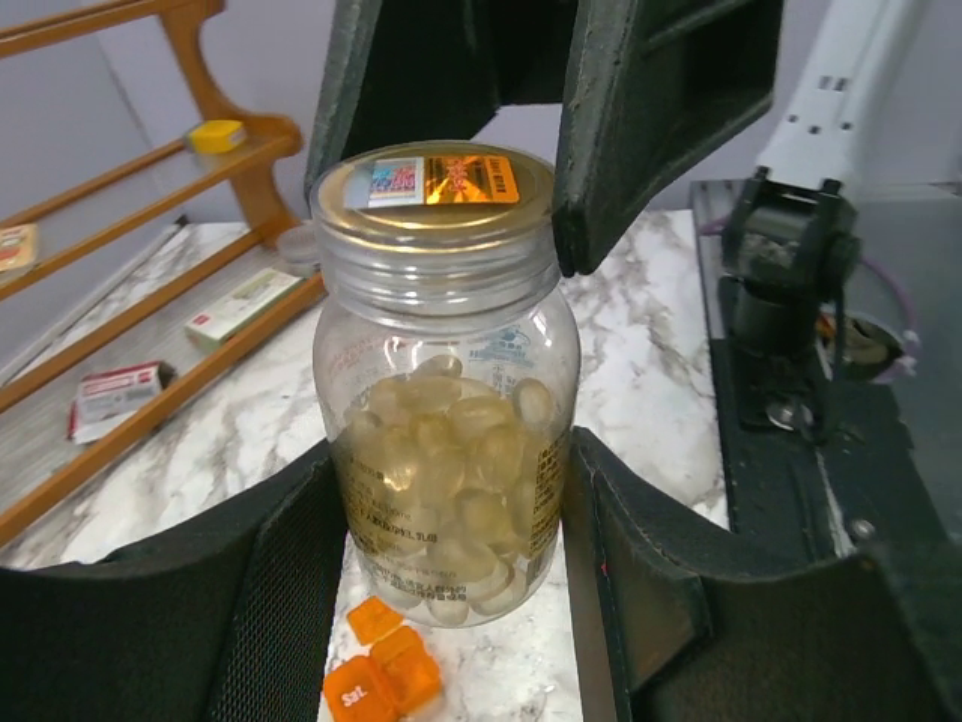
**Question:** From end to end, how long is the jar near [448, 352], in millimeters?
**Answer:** Best guess, 95 millimeters.

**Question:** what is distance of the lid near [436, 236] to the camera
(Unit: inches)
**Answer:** Approximately 3.1 inches.

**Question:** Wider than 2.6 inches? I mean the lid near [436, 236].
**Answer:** nope

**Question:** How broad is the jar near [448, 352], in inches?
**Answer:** That'd be about 1.8 inches.

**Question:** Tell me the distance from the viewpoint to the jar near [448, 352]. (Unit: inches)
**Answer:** Roughly 3.5 inches from the viewpoint.

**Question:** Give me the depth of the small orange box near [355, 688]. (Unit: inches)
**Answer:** Approximately 12.4 inches.

